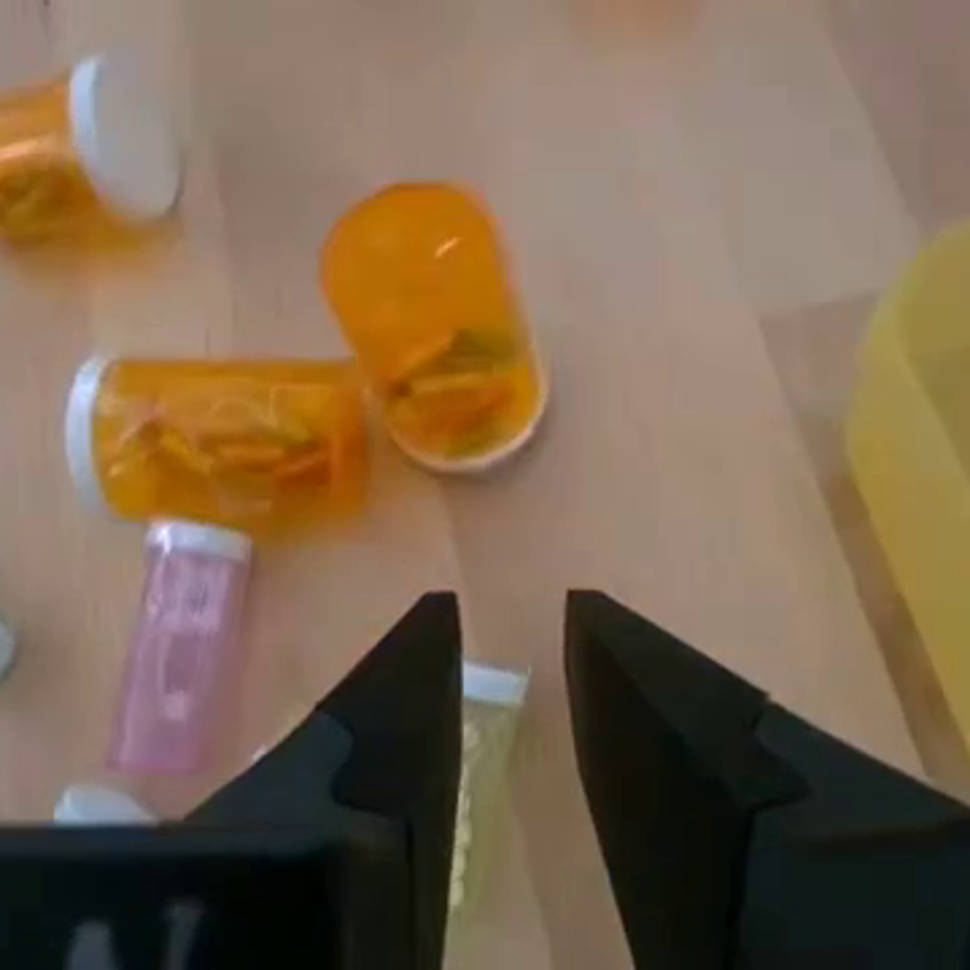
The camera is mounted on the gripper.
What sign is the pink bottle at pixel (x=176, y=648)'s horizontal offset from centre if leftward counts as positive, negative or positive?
Positive.
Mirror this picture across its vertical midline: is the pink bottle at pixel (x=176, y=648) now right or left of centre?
Right.
